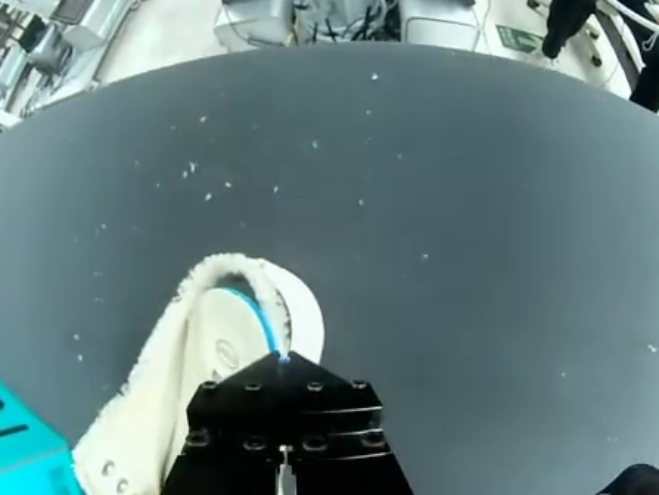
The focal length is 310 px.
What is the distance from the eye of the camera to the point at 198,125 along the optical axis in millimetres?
198

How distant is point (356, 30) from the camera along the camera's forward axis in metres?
0.820

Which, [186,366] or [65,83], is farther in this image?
[65,83]

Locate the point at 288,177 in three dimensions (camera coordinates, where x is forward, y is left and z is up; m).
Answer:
(0.184, 0.024, 0.042)

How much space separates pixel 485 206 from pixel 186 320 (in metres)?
0.172

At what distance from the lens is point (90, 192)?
210mm

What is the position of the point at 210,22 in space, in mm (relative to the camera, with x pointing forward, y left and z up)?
(1091, 510, 1052)

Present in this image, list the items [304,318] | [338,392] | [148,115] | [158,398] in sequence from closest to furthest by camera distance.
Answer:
[338,392], [158,398], [304,318], [148,115]

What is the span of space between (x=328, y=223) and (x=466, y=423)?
0.492ft

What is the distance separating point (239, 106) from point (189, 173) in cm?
5.9

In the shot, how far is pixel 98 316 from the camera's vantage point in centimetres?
19.6

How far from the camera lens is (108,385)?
0.189m

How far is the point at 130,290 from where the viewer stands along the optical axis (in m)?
0.193

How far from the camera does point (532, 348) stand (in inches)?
6.07

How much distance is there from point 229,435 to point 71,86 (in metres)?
2.003

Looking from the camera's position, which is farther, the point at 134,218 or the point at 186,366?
the point at 134,218

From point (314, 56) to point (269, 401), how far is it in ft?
0.694

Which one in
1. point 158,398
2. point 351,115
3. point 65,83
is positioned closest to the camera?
point 158,398

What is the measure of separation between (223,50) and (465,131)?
49.06 inches

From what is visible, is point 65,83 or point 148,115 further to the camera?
point 65,83

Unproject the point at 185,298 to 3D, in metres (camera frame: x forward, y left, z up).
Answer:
(0.134, 0.067, -0.024)

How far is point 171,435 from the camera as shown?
11.4cm

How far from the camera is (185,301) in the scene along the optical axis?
0.436 ft
